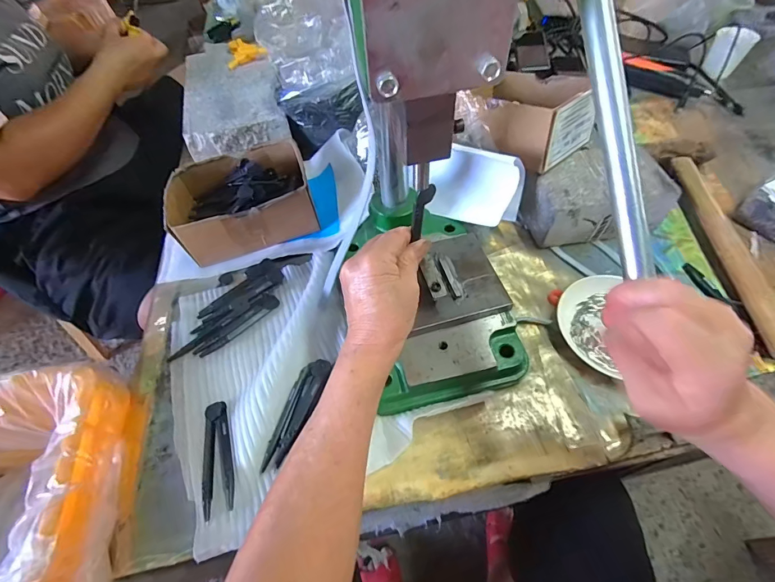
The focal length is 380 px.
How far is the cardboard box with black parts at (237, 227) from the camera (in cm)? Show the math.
Edge pixels: (164, 224), (308, 186)
Physical span ≈ 18.8 cm
Span in the image = √((308 − 164)² + (224 − 186)²) = 149 px
Distance from the camera = focal length × physical span / span in the image = 380 × 18.8 / 149 = 47.9 cm
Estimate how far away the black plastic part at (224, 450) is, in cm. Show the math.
Edge pixels: (209, 405), (209, 520)
Physical span ≈ 10.2 cm
Span in the image = 520 − 405 = 115 px
Distance from the camera = focal length × physical span / span in the image = 380 × 10.2 / 115 = 33.7 cm
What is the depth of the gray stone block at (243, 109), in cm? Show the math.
Edge pixels: (227, 44), (227, 155)
Physical span ≈ 17.1 cm
Span in the image = 155 − 44 = 111 px
Distance from the camera = focal length × physical span / span in the image = 380 × 17.1 / 111 = 58.5 cm
